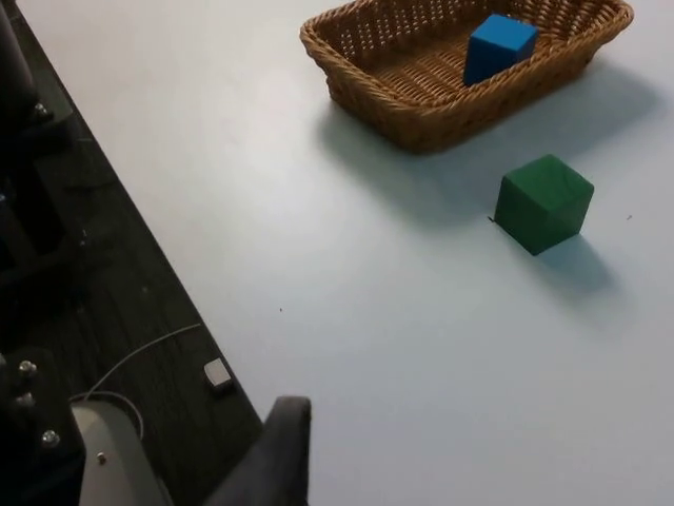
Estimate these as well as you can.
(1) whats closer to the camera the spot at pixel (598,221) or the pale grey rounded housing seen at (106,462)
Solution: spot at pixel (598,221)
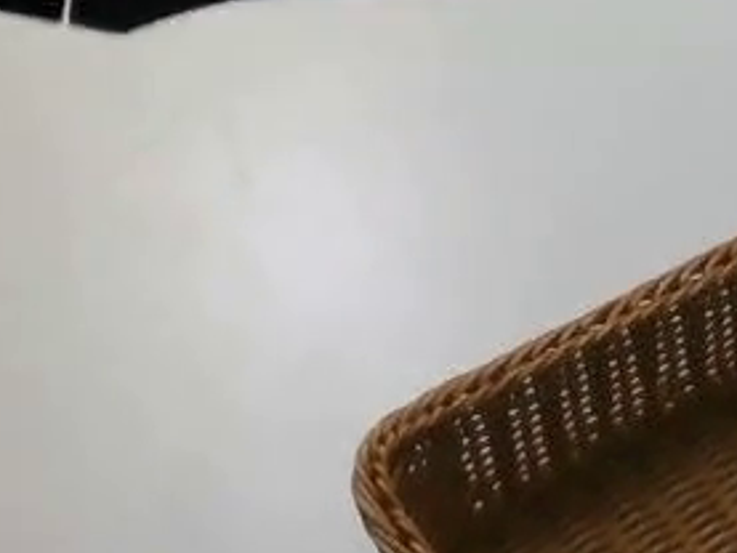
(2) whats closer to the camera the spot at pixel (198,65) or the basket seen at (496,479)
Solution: basket seen at (496,479)
